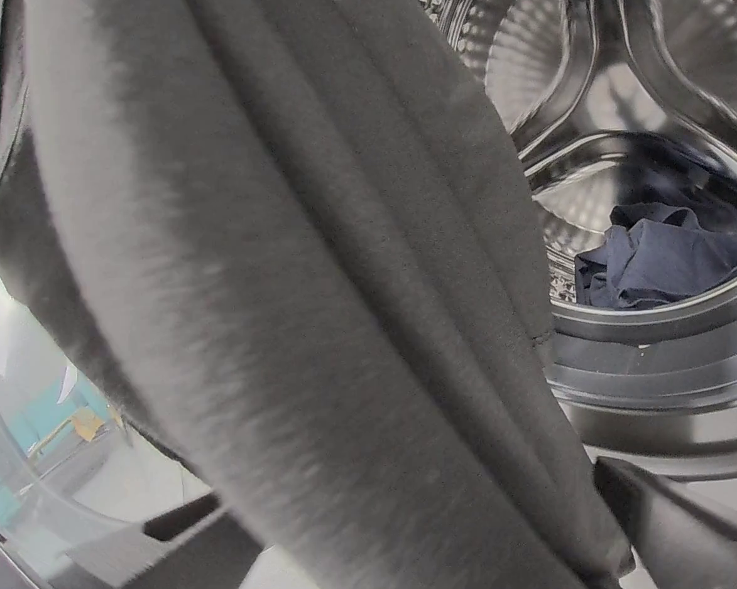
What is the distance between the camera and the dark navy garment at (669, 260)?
About 19.6 centimeters.
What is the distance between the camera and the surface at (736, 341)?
About 9.6 centimeters.
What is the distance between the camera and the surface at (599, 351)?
About 18.1 centimeters.
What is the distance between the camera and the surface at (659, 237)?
About 20.5 centimeters.
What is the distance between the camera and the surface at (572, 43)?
About 25.7 centimeters.
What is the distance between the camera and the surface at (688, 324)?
About 14.4 centimeters.
